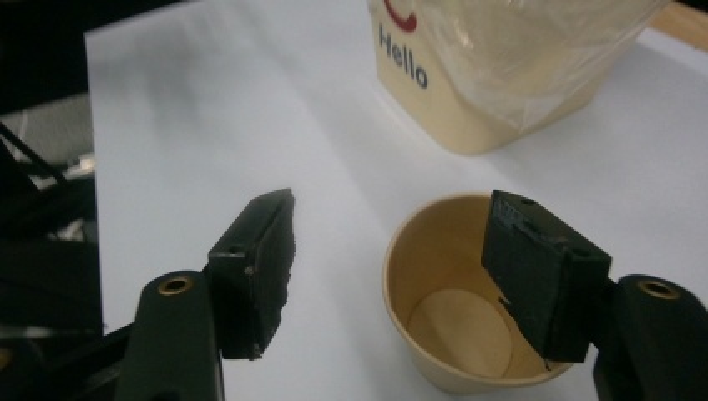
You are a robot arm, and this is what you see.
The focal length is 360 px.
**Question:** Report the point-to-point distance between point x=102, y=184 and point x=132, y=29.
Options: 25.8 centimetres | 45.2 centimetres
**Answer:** 25.8 centimetres

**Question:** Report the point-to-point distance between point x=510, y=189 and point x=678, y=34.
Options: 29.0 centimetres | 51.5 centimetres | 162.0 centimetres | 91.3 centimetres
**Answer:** 29.0 centimetres

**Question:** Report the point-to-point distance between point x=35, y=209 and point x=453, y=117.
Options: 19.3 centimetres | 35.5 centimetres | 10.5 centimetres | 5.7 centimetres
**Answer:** 35.5 centimetres

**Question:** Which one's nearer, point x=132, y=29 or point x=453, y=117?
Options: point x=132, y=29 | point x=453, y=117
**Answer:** point x=453, y=117

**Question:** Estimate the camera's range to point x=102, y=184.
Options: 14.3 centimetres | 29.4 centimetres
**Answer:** 29.4 centimetres

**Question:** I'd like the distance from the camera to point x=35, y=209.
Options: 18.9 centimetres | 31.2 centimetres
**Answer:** 31.2 centimetres

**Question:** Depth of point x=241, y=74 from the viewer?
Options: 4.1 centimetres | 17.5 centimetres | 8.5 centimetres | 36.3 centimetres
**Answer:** 36.3 centimetres

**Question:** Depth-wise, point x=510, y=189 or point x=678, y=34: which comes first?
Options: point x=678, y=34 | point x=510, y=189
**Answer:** point x=510, y=189

